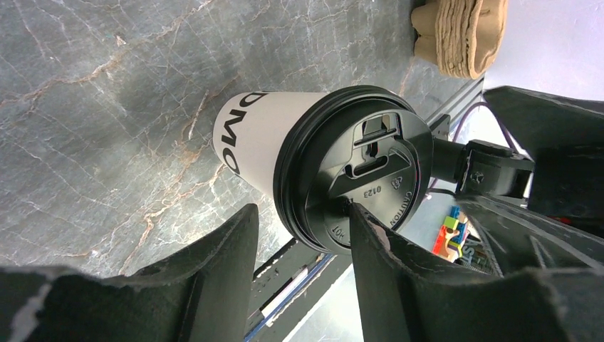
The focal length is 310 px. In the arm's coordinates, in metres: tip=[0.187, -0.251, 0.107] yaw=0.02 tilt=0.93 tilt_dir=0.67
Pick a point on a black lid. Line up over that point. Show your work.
Black lid: at (355, 154)
Going straight down, the gripper lands at: (302, 210)
Gap right in the image ≈ 0.019 m
Gap up in the image ≈ 0.028 m
Image right, in the arm's axes = (cos(yaw), sin(yaw)) = (cos(0.02), sin(0.02)) = (1.000, 0.020)
Image up, in the arm's axes = (-sin(yaw), cos(yaw)) = (-0.020, 1.000)
Move = gap right * image right + gap up * image up = 0.019 * (1.000, 0.020) + 0.028 * (-0.020, 1.000) = (0.018, 0.028) m
New position = tip + move = (0.187, -0.251) + (0.018, 0.028) = (0.205, -0.223) m
Length of the move = sqrt(0.018^2 + 0.028^2) = 0.033 m
Lined up already (within 0.02 m)? 0.033 >= 0.02, so no
